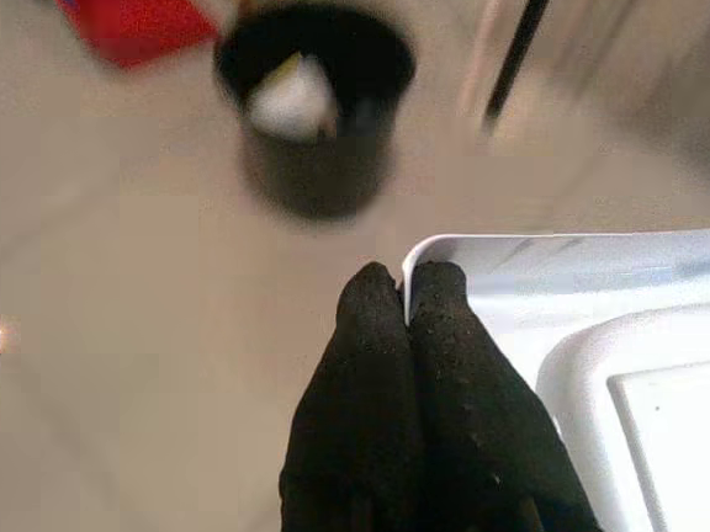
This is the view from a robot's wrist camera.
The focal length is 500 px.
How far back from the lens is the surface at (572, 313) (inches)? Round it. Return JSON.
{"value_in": 5}
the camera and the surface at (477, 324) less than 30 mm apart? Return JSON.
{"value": false}
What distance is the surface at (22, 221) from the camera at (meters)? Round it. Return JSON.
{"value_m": 0.81}
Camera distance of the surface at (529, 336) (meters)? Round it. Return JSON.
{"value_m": 0.12}
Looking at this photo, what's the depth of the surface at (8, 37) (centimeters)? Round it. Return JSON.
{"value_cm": 94}
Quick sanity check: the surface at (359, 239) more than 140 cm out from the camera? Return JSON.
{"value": false}
